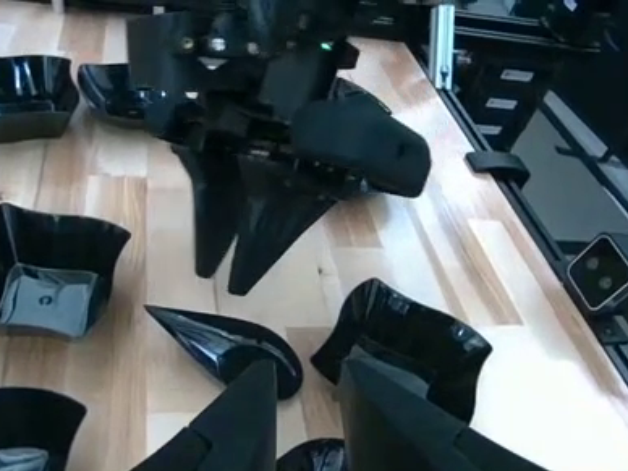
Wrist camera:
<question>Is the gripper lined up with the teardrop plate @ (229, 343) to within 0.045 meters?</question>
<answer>No</answer>
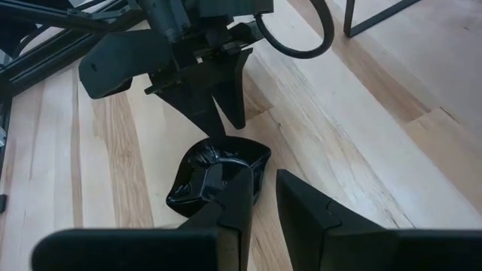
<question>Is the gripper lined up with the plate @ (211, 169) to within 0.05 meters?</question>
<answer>No</answer>
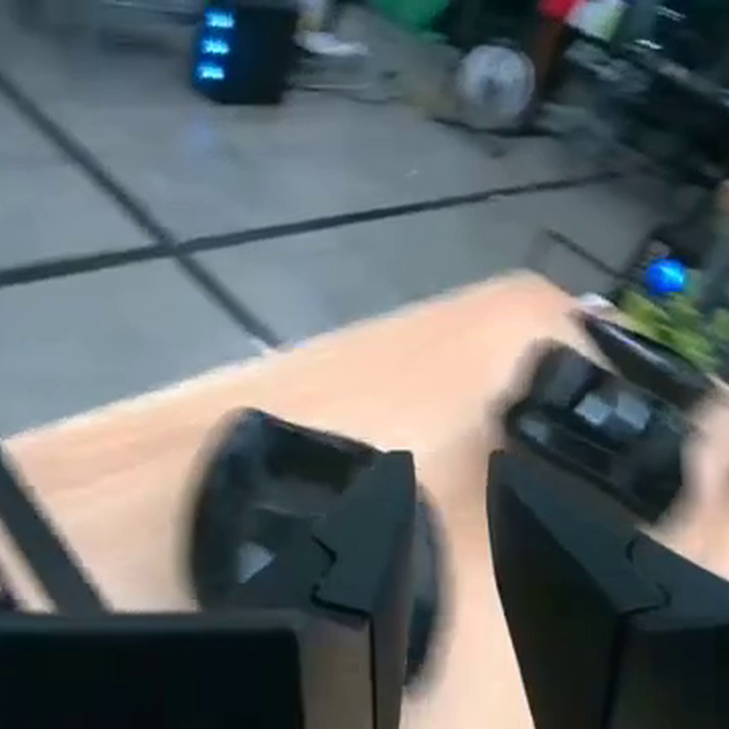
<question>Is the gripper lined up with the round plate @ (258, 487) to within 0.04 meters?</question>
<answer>No</answer>
